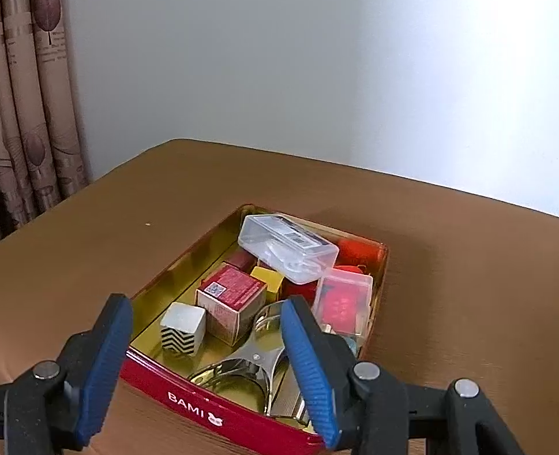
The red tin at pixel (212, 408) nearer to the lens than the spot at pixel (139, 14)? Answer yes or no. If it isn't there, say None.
Yes.

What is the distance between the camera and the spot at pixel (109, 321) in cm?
I'd estimate 9.5 cm.

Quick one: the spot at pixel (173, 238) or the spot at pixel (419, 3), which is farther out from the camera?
The spot at pixel (419, 3) is the more distant one.

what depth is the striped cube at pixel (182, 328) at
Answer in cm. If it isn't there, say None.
Estimated at 27.9 cm.

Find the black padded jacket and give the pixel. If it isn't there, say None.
None

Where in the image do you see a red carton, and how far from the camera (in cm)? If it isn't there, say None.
(232, 302), 29.1 cm

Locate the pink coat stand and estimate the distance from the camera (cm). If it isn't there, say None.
None

